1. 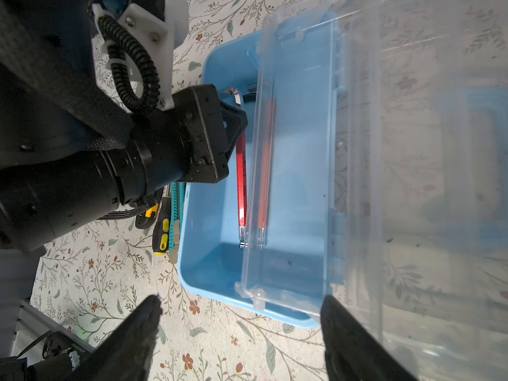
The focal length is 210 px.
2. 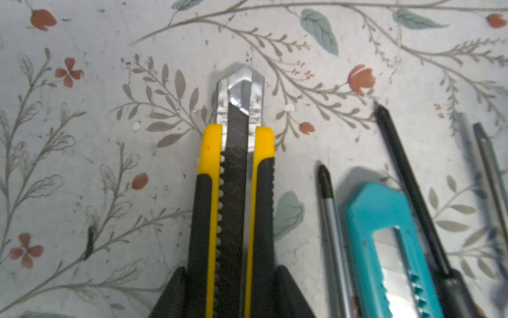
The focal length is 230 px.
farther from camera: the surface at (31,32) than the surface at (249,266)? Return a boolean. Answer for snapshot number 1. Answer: False
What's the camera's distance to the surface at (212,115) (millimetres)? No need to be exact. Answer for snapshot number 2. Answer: Approximately 99 mm.
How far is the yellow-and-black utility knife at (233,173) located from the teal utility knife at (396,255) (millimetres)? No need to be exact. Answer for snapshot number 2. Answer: Close to 73 mm.
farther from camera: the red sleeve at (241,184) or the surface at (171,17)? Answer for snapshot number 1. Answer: The farther one is the red sleeve at (241,184).
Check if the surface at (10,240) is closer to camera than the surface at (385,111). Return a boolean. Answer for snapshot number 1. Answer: True
